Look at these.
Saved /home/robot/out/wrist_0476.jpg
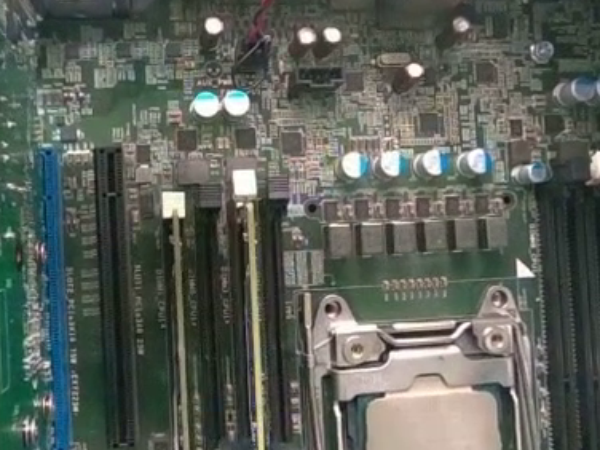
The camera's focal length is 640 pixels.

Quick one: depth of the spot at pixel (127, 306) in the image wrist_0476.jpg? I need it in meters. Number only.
0.186
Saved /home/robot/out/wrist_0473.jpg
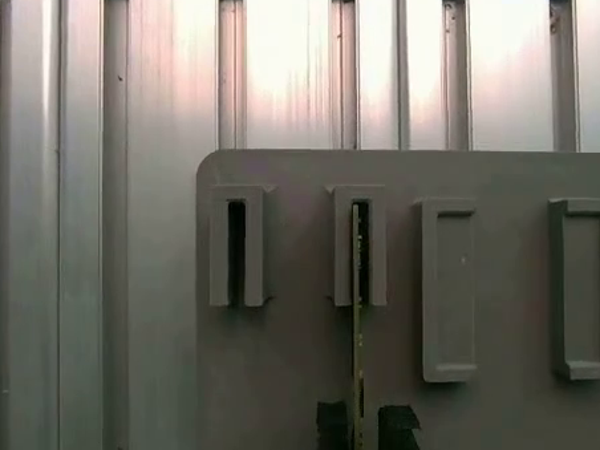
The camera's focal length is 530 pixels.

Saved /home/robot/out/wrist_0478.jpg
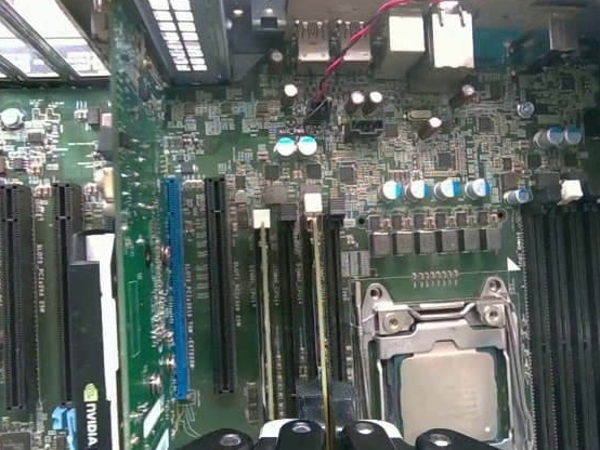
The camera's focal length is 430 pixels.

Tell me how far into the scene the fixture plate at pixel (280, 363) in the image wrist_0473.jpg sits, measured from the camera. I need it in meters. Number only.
0.175
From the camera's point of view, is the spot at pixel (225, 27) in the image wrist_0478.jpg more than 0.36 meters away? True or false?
False
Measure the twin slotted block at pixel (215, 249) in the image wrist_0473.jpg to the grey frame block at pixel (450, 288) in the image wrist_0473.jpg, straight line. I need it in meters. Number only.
0.075
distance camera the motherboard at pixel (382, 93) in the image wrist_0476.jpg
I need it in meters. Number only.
0.212
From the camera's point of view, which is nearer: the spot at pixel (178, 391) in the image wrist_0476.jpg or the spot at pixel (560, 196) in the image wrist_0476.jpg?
spot at pixel (178, 391) in the image wrist_0476.jpg
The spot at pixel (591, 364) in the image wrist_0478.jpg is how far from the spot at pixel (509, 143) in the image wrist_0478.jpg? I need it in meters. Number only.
0.111
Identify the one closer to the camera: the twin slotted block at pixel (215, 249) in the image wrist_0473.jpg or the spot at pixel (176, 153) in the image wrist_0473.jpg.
twin slotted block at pixel (215, 249) in the image wrist_0473.jpg
